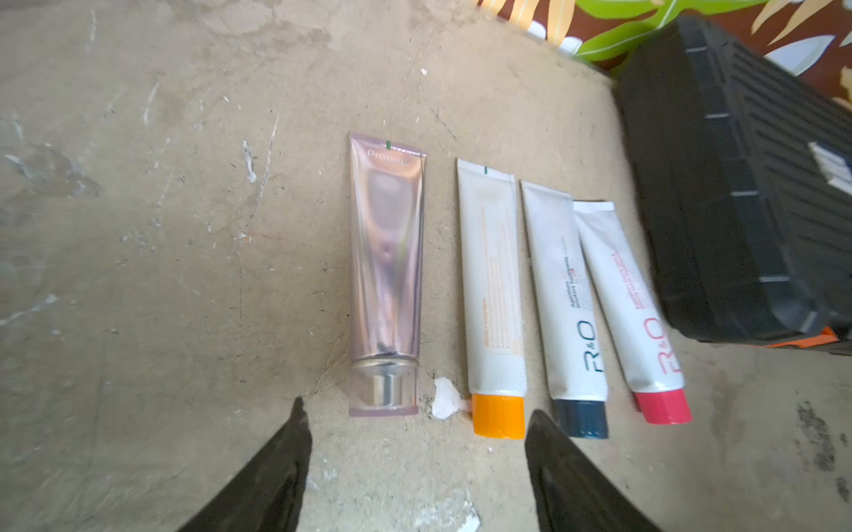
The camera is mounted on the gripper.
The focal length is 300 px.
The white toothpaste tube seen at 649,361 would fall on which page of a book spread, left or right, if the image is printed mirrored?
Left.
Sweeping your gaze from the left side of the picture, which of the white toothpaste tube seen at 649,361 or the shiny toothpaste tube seen at 388,165 would you notice later?
The white toothpaste tube.
